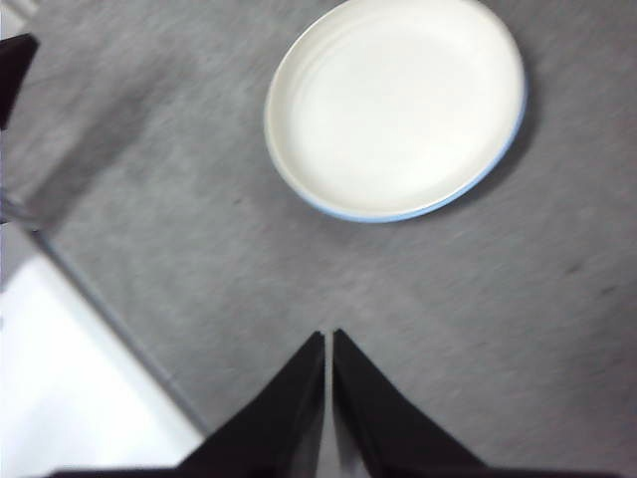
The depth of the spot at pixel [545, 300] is 303 millimeters.
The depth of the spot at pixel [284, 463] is 68 millimeters.
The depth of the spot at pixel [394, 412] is 80 millimeters.
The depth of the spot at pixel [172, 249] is 421 millimeters.
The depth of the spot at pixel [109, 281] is 432 millimeters.
